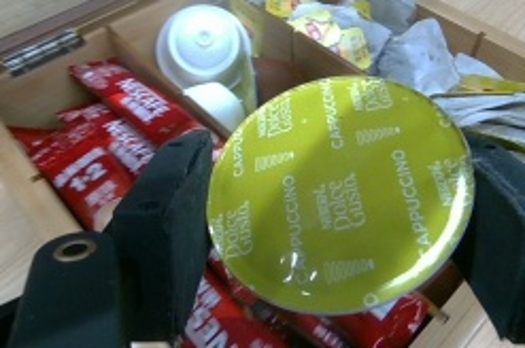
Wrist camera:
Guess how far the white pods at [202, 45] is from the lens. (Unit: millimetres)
235 mm
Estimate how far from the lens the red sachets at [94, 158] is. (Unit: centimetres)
18.0 cm
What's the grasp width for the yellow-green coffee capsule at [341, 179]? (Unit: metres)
0.045 m
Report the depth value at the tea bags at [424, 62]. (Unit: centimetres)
23.7 cm
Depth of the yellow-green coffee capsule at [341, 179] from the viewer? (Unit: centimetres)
7.8 cm
